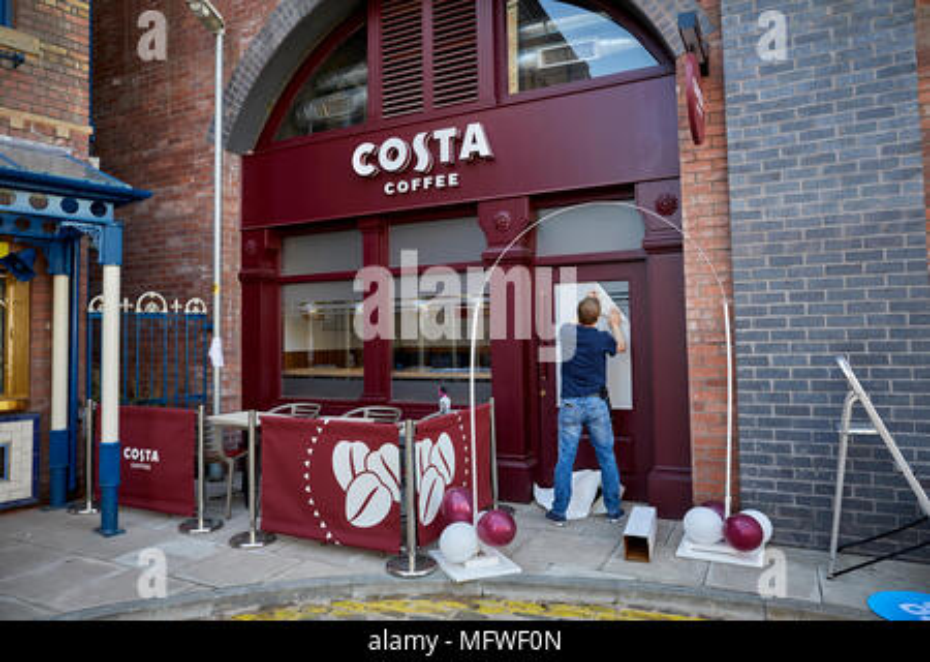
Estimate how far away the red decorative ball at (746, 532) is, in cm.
428.9
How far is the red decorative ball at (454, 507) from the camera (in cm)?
453.5
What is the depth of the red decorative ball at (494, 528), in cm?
437.1
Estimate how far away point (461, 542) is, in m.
4.211
